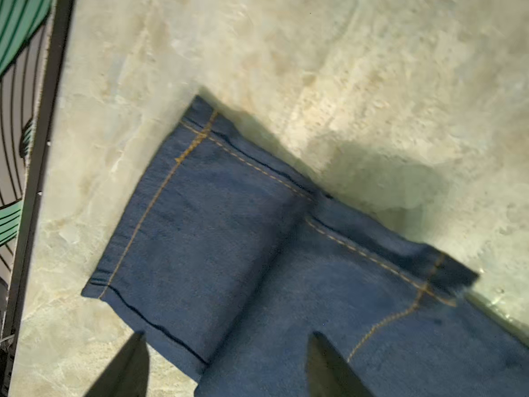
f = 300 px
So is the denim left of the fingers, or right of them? right
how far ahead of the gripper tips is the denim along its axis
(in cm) 7.9
